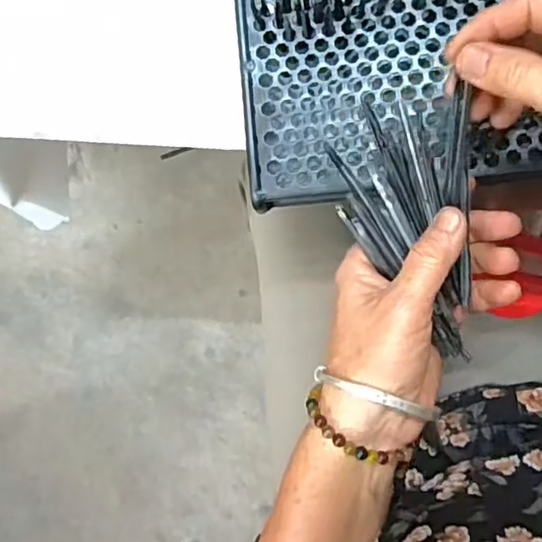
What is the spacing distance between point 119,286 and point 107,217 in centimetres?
13.3

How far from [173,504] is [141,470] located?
8.3cm

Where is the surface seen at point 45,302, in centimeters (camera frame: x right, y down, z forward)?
(-43.3, 5.6, 113.4)

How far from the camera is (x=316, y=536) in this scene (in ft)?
1.015

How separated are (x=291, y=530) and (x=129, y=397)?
2.834 feet

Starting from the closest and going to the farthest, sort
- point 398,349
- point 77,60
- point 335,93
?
point 398,349
point 335,93
point 77,60

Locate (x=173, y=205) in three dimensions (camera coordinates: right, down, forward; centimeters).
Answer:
(-18.2, -12.4, 107.7)

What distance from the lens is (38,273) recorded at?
1142 mm

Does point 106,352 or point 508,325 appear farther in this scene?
point 106,352

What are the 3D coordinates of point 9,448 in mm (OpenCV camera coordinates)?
(-500, 330, 1172)

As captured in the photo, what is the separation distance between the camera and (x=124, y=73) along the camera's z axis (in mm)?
445

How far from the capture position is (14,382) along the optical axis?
1.160 meters

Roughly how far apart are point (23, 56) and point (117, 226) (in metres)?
0.675

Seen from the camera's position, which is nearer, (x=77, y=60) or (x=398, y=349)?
(x=398, y=349)

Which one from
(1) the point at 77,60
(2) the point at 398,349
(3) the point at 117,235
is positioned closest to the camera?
(2) the point at 398,349

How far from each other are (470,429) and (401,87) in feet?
0.735

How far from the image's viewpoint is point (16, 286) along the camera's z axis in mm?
1148

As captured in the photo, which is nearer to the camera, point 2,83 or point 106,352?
point 2,83

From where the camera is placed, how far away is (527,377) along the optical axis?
1.467 ft

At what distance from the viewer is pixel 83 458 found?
115.5 centimetres

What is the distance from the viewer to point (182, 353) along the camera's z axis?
109.3cm

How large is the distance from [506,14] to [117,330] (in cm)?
95.0

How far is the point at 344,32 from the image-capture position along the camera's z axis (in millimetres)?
331
